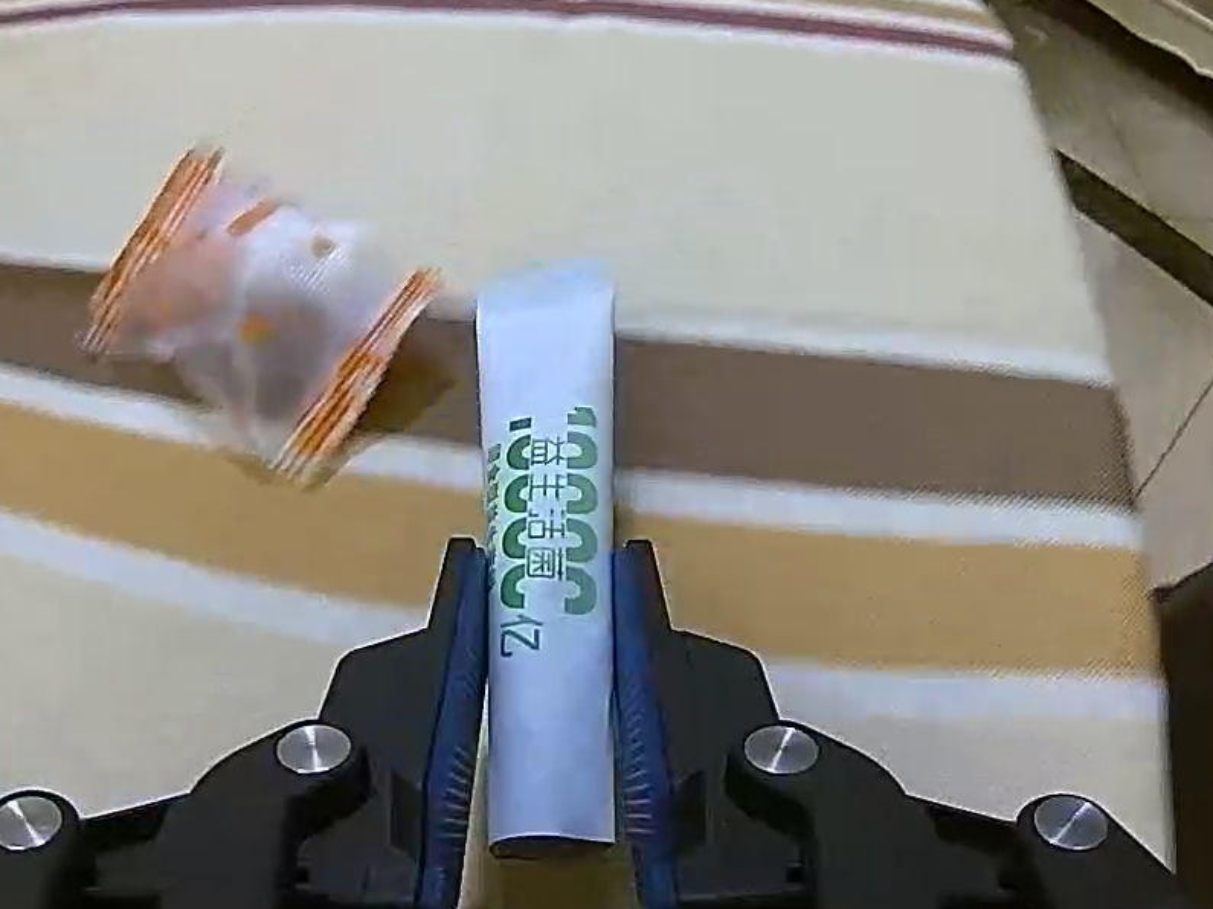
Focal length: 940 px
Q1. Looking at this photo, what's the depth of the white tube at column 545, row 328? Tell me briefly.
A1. Close to 146 mm.

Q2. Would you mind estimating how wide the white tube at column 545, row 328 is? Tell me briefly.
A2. Maybe 15 mm.

